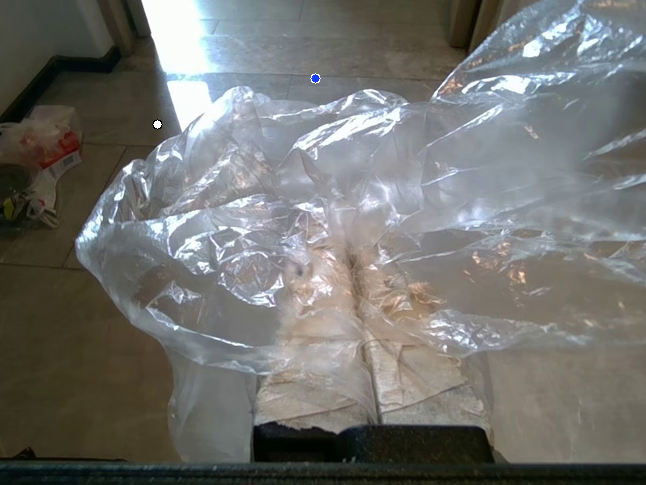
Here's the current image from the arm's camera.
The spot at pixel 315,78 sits 1.36 m from the camera.
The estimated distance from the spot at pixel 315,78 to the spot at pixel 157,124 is 0.50 m.
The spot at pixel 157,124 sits 1.22 m from the camera.
